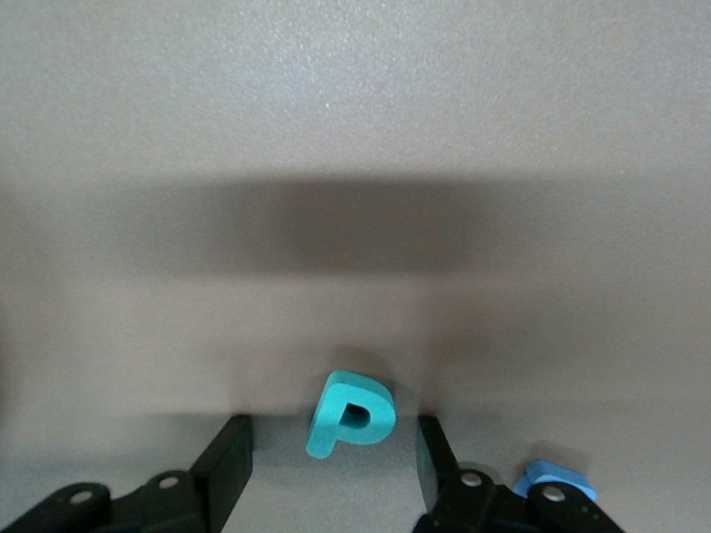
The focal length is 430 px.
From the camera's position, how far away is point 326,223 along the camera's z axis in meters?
0.13

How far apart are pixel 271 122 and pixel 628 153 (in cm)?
10.2

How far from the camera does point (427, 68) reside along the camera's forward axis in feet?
0.38

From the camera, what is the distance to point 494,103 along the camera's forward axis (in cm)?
11.9

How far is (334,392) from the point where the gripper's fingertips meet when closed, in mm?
35

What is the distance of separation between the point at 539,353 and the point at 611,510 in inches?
2.99

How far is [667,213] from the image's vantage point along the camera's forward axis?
128 millimetres

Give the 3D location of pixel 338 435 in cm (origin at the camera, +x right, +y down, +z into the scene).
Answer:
(-0.7, 5.5, 14.4)

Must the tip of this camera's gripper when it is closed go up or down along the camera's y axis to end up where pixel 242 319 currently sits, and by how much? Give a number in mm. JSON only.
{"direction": "up", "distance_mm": 47}

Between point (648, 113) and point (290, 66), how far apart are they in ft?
0.33

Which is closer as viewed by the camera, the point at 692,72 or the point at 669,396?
the point at 692,72

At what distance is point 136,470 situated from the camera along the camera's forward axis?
15.8cm

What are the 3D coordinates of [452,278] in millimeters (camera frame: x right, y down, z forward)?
(29, 2, 134)

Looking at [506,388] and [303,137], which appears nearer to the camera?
[303,137]

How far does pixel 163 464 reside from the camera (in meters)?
0.16

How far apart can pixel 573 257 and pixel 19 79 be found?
167 millimetres

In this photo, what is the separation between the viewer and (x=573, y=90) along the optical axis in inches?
4.63

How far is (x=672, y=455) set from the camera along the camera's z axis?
0.15 metres

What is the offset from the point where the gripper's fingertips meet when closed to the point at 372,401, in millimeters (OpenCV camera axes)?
(15, -20, -25)

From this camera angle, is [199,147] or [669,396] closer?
[199,147]

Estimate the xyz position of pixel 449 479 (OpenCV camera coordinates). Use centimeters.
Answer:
(2.4, 5.5, 11.2)

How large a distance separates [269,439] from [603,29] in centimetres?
16.3

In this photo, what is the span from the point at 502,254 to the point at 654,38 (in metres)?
0.07

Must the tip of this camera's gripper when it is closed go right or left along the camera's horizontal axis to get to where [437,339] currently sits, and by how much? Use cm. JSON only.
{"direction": "right", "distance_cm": 3.6}

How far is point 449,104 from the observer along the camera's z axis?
4.69 inches
